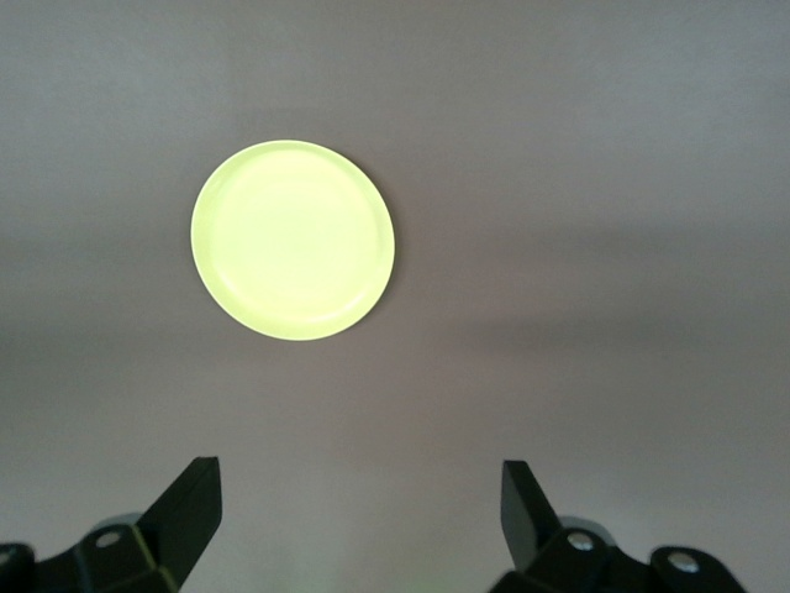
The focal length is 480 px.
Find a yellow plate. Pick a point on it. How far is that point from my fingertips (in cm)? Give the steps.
Where the fingertips would meet: at (366, 472), depth ≈ 16.4 cm
Yellow plate: at (294, 240), depth ≈ 44.7 cm
Ahead = object depth − fingertip depth = 44.7 − 16.4 = 28.3 cm
Right of the fingertips ≈ -8.6 cm
Down from the fingertips ≈ -11.4 cm
Distance = √(ahead² + right² + down²) = √(28.3² + (-8.6)² + (-11.4)²) = 31.7 cm
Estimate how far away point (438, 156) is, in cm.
42.8
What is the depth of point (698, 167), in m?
0.430
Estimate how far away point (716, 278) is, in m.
0.462
